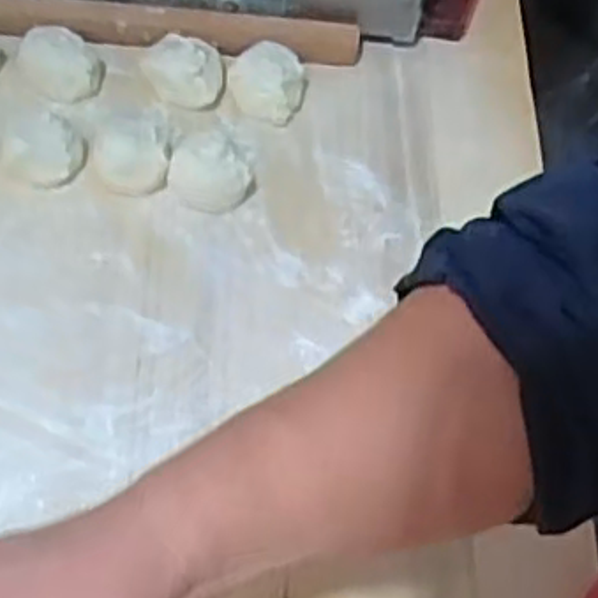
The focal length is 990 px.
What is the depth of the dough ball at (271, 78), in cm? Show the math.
Edge pixels: (270, 40), (270, 124)
Actual size: about 5.7 cm
Size in pixels = 124 - 40 = 84 px
Distance from the camera = focal length * actual size / size in pixels = 990 * 5.7 / 84 = 67.2 cm
